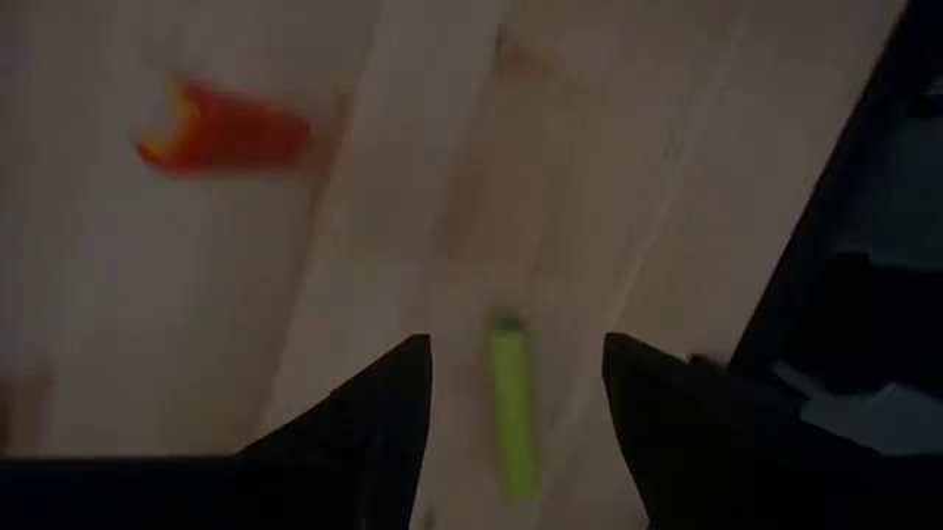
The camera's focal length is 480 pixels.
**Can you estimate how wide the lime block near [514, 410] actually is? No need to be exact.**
about 2 centimeters

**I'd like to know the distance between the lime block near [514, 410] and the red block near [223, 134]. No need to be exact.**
about 16 centimeters

